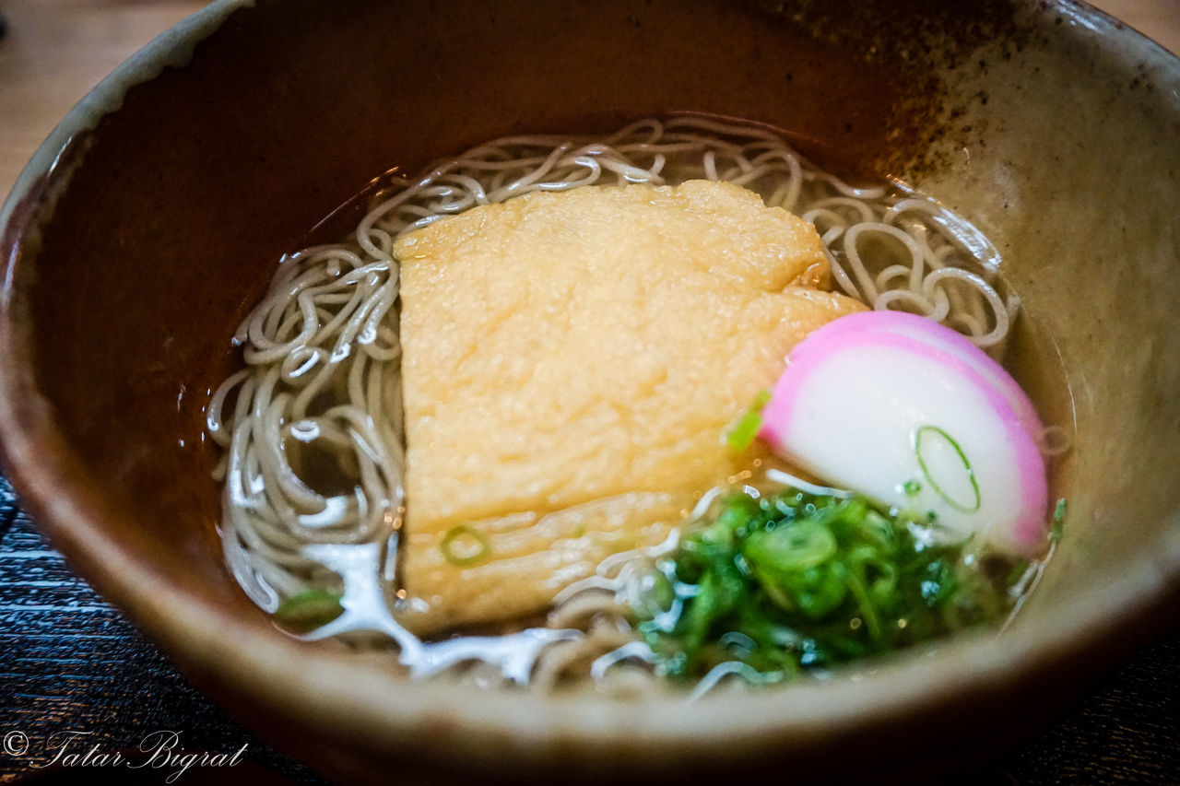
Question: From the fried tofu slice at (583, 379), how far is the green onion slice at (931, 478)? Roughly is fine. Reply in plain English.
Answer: Between the fried tofu slice at (583, 379) and the green onion slice at (931, 478), the distance is 6 cm.

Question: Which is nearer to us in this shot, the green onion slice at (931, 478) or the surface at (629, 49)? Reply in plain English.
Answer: Depth-wise, of the green onion slice at (931, 478) and the surface at (629, 49), the nearer is the green onion slice at (931, 478).

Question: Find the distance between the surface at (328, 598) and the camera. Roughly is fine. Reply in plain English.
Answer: Relative to the camera, the surface at (328, 598) sits at a depth of 15 cm.

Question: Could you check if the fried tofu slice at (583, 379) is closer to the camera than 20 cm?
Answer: yes

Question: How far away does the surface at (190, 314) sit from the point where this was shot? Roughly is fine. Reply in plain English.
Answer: The estimated depth of the surface at (190, 314) from the camera is 17 cm.

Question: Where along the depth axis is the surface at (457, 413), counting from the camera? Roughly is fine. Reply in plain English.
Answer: In camera coordinates, the surface at (457, 413) has a depth of 16 cm.

